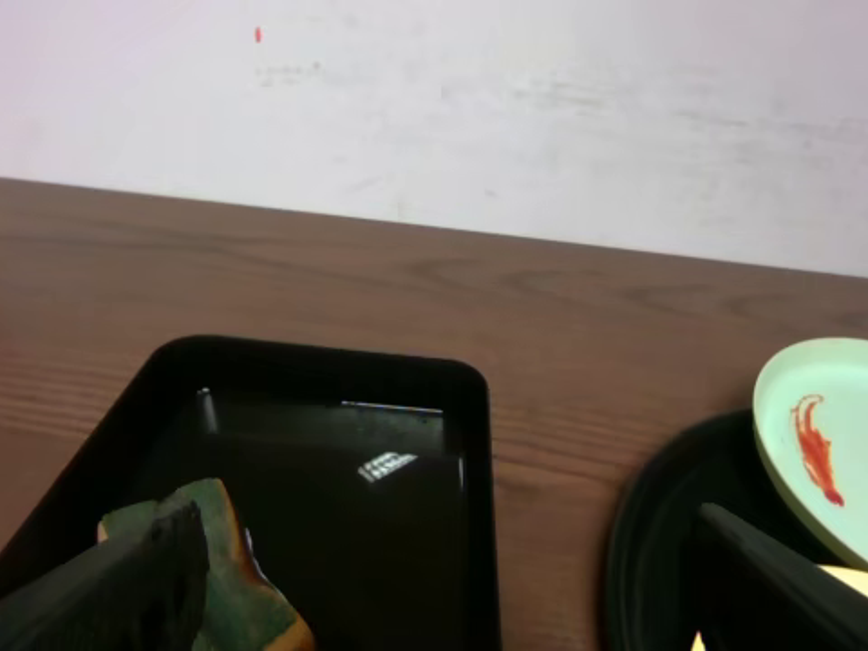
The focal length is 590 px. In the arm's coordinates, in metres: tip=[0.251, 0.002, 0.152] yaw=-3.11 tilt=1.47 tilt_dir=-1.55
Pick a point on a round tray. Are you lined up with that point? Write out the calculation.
Round tray: pixel (704, 469)
Going straight down, the gripper lands: below the picture
Error right in the picture ≈ 0.167 m
Error up in the picture ≈ 0.180 m
Picture right, in the arm's axes = (cos(yaw), sin(yaw)) = (cos(-3.11), sin(-3.11)) = (-1.000, -0.032)
Picture up, in the arm's axes = (-sin(yaw), cos(yaw)) = (0.032, -1.000)
Move = error right * picture right + error up * picture up = 0.167 * (-1.000, -0.032) + 0.180 * (0.032, -1.000) = (-0.161, -0.185) m
Goal = tip + move = (0.251, 0.002) + (-0.161, -0.185) = (0.090, -0.183) m
Length of the move = sqrt((-0.161)^2 + (-0.185)^2) = 0.245 m
Lined up (within 0.02 m)? 0.245 >= 0.02, so no
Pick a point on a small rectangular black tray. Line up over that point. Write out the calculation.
Small rectangular black tray: pixel (273, 416)
Going straight down, the gripper lands: below the picture
Error right in the picture ≈ -0.084 m
Error up in the picture ≈ 0.202 m
Picture right, in the arm's axes = (cos(yaw), sin(yaw)) = (cos(-3.11), sin(-3.11)) = (-1.000, -0.032)
Picture up, in the arm's axes = (-sin(yaw), cos(yaw)) = (0.032, -1.000)
Move = error right * picture right + error up * picture up = -0.084 * (-1.000, -0.032) + 0.202 * (0.032, -1.000) = (0.090, -0.199) m
Goal = tip + move = (0.251, 0.002) + (0.090, -0.199) = (0.341, -0.197) m
Length of the move = sqrt(0.090^2 + (-0.199)^2) = 0.218 m
Lined up before moving (within 0.02 m)? 0.218 >= 0.02, so no
